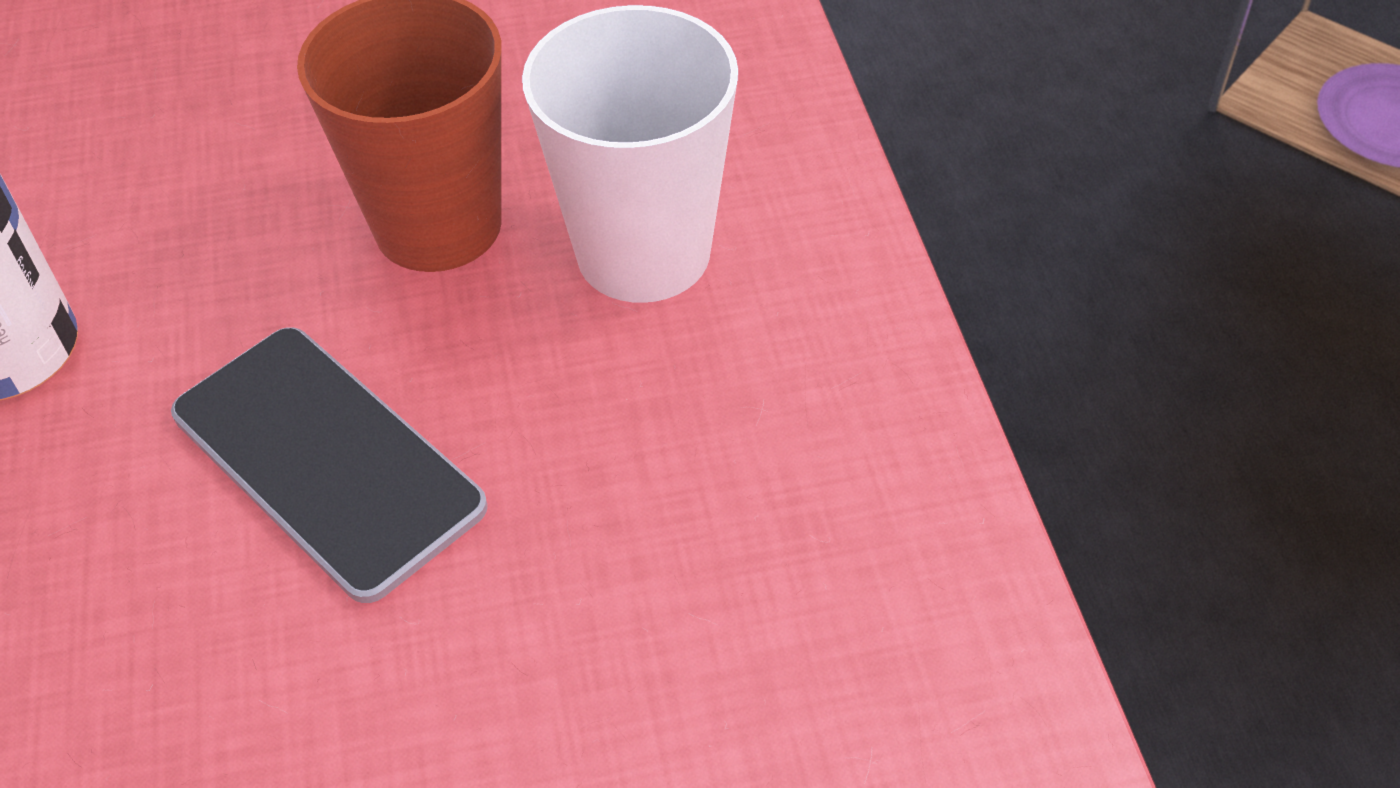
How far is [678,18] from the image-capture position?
665mm

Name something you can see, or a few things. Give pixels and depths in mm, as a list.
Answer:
- phone (330, 463): 645 mm

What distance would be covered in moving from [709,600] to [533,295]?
0.184 m

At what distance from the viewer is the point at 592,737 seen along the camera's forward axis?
1.884 feet

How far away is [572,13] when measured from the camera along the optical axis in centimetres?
84.0

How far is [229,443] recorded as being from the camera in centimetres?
65.3

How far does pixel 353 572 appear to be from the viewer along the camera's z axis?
2.007 ft

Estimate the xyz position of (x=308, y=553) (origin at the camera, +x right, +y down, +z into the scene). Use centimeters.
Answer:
(-16.0, 6.5, 62.2)

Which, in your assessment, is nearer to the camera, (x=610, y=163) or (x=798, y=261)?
(x=610, y=163)

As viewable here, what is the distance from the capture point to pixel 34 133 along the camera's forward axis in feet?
2.590

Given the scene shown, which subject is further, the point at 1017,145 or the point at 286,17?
the point at 1017,145

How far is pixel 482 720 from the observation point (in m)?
0.580

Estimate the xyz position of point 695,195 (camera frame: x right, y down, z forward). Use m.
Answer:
(-0.002, -0.085, 0.656)

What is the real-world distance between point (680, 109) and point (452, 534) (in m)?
0.221

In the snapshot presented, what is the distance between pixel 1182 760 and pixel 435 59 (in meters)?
1.176

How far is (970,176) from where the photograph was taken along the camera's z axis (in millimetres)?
2087

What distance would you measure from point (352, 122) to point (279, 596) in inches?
7.77

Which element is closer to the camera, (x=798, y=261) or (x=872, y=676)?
(x=872, y=676)
